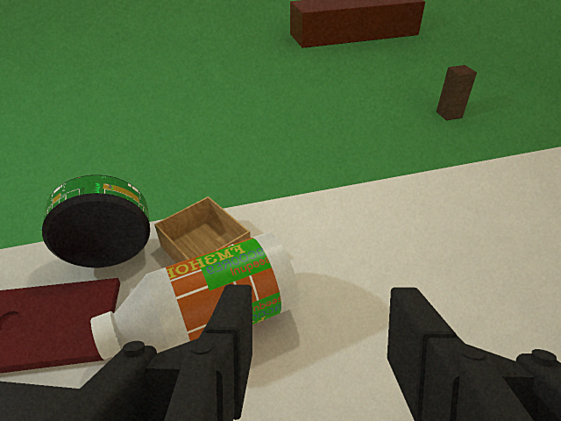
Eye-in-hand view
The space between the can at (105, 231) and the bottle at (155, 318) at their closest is 57mm.
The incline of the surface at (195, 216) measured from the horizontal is 90 deg.
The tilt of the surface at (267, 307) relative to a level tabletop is 84 deg.
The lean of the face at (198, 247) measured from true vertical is 90 deg.
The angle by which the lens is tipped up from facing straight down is 48 deg.
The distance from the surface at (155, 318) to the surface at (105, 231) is 114mm.
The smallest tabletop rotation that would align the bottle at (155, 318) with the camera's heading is 65 deg.
